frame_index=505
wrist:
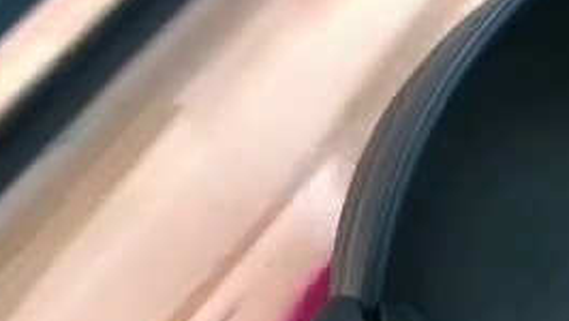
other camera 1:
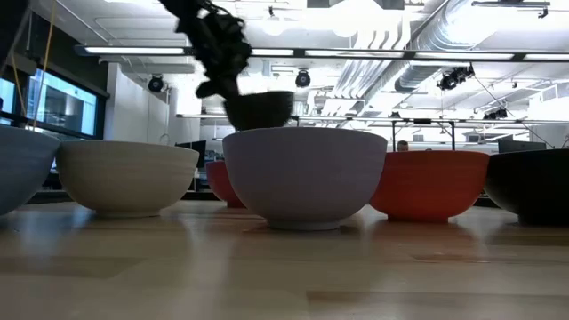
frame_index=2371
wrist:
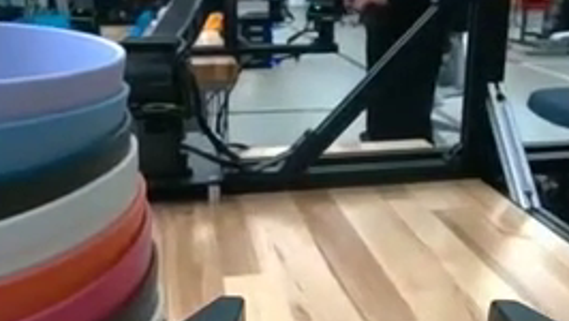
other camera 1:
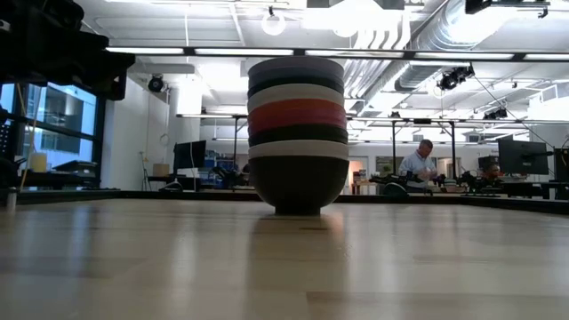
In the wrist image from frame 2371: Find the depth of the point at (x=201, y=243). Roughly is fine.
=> 64 centimeters
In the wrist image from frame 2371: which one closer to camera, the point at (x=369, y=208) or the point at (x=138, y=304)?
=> the point at (x=138, y=304)
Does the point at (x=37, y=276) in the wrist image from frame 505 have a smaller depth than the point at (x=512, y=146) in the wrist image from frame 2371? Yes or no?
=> yes
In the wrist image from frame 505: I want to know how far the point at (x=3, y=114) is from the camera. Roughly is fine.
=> 30 centimeters
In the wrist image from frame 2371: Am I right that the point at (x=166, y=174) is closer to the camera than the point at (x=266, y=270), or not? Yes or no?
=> no
